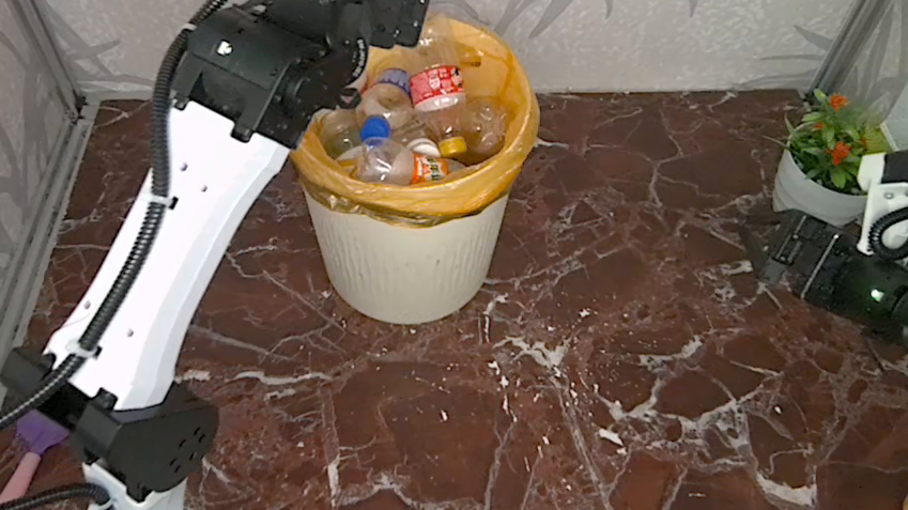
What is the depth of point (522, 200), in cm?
110.8
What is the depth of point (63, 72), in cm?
120.5
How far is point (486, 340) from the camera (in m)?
0.969
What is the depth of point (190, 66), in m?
0.472
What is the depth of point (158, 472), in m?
0.493
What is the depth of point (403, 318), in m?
0.975
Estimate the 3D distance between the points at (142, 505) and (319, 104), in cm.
29.0
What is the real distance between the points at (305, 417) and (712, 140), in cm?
71.4
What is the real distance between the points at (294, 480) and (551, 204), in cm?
49.9
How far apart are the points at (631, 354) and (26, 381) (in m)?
0.707
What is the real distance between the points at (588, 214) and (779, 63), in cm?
43.0
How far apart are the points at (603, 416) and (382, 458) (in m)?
0.259
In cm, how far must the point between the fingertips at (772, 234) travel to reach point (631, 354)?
28.3
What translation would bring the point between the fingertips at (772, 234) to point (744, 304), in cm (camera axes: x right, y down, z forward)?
8.4, 11.1, 26.0
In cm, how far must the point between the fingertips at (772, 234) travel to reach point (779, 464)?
30.4
